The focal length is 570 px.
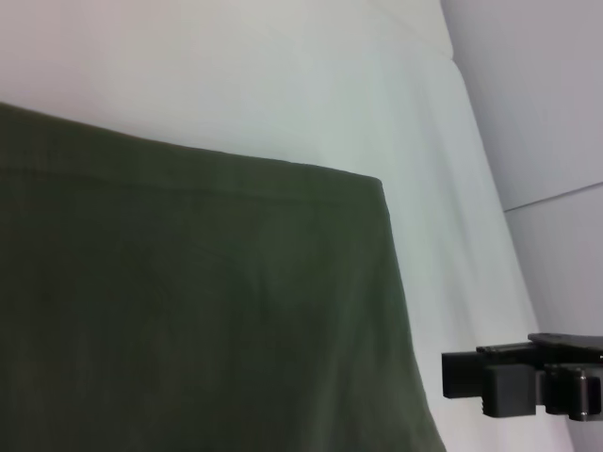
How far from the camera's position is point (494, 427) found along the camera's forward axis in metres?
0.47

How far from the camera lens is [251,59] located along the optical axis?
1.088 ft

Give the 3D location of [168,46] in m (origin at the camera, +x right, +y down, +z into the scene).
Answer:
(-0.060, -0.087, 0.274)

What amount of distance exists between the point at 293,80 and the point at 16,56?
191 millimetres

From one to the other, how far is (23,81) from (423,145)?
0.39 meters

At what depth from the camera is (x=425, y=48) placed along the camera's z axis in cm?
62.4

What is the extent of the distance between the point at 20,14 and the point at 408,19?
1.549 feet

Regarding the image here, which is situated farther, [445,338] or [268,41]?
[445,338]

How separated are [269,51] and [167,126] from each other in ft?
0.39

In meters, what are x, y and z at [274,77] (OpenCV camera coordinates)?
(-0.013, -0.092, 0.347)

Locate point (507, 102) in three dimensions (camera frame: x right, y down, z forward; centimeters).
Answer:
(26.2, -15.8, 71.8)

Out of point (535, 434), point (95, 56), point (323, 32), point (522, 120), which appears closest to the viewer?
point (95, 56)

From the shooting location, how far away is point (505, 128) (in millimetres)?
720

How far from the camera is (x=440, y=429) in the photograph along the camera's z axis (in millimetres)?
391

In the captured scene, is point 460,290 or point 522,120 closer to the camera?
point 460,290

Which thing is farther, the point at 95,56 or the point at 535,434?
the point at 535,434

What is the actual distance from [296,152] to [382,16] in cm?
26.0

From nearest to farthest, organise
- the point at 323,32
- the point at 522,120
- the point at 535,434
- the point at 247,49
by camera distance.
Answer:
the point at 247,49 → the point at 323,32 → the point at 535,434 → the point at 522,120

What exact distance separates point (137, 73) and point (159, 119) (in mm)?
21

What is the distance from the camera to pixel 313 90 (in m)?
0.38

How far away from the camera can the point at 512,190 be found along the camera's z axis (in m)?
0.72

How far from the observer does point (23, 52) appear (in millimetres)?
208

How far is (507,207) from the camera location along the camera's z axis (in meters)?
0.72
